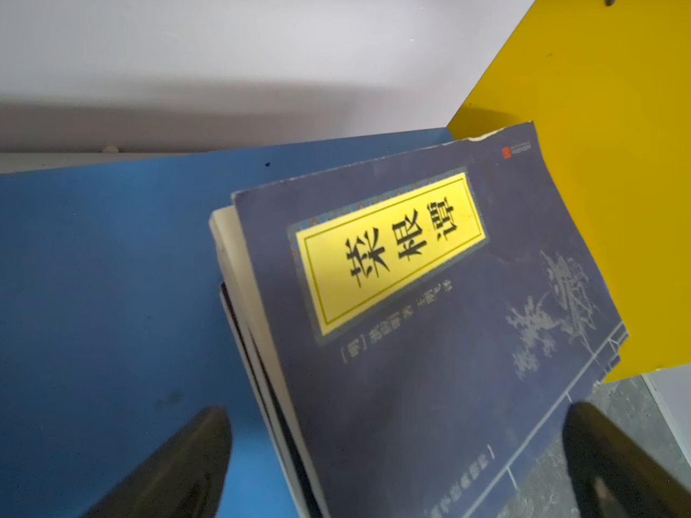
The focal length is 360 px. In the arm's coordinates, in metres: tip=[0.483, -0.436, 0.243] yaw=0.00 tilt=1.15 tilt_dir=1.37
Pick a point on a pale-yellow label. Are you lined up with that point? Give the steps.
Pale-yellow label: at (374, 249)
Spot straight below the gripper: (365, 435)
Offset right in the picture ≈ -0.005 m, ignoring height (the point only appears right of the landing spot because of the viewpoint)
Offset up in the picture ≈ 0.051 m
Picture right, in the arm's axes = (cos(yaw), sin(yaw)) = (cos(0.00), sin(0.00)) = (1.000, 0.000)
Picture up, in the arm's axes = (-sin(yaw), cos(yaw)) = (0.000, 1.000)
Move = offset right * picture right + offset up * picture up = -0.005 * (1.000, 0.000) + 0.051 * (0.000, 1.000) = (-0.005, 0.051) m
New position = tip + move = (0.483, -0.436) + (-0.005, 0.051) = (0.478, -0.385) m
Distance to move = sqrt((-0.005)^2 + 0.051^2) = 0.051 m
Lined up (within 0.02 m)? 0.051 >= 0.02, so no
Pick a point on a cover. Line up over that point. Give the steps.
Cover: at (445, 325)
Spot straight below the gripper: (365, 435)
Offset right in the picture ≈ 0.030 m
Offset up in the picture ≈ 0.035 m
Picture right, in the arm's axes = (cos(yaw), sin(yaw)) = (cos(0.00), sin(0.00)) = (1.000, 0.000)
Picture up, in the arm's axes = (-sin(yaw), cos(yaw)) = (0.000, 1.000)
Move = offset right * picture right + offset up * picture up = 0.030 * (1.000, 0.000) + 0.035 * (0.000, 1.000) = (0.030, 0.035) m
New position = tip + move = (0.483, -0.436) + (0.030, 0.035) = (0.513, -0.401) m
Distance to move = sqrt(0.030^2 + 0.035^2) = 0.046 m
Lined up before the move (within 0.02 m)? 0.046 >= 0.02, so no
